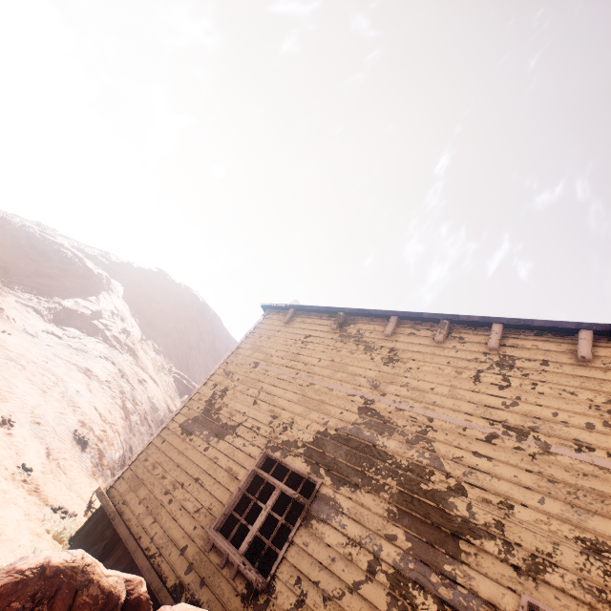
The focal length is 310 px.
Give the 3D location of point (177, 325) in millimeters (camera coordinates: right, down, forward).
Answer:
(-18389, 2803, 43750)

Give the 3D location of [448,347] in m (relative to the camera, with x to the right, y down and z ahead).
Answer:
(2.72, 0.79, 5.82)

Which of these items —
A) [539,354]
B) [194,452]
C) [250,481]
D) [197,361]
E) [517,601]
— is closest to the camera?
[517,601]

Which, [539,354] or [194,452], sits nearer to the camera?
[539,354]

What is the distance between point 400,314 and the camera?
678 centimetres

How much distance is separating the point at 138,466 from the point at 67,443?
234 inches

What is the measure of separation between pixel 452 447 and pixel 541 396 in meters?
1.50

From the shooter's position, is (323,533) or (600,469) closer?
(600,469)

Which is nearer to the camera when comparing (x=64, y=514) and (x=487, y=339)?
(x=487, y=339)

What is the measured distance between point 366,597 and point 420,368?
3.40 metres

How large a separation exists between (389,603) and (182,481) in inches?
167

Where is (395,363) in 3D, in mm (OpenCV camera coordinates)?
(1789, 1145, 6059)

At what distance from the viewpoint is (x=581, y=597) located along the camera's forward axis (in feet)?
9.55

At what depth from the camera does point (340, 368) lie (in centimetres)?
658

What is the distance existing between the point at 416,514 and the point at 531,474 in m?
1.51

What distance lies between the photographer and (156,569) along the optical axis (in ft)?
16.0

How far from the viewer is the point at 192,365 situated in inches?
1719

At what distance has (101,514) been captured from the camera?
6.41m

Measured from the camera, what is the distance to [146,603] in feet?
8.23

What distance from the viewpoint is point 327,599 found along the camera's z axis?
3.70m

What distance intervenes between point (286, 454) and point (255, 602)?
1952mm

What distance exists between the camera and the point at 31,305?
20938 millimetres

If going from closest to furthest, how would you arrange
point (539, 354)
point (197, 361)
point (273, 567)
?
point (273, 567), point (539, 354), point (197, 361)
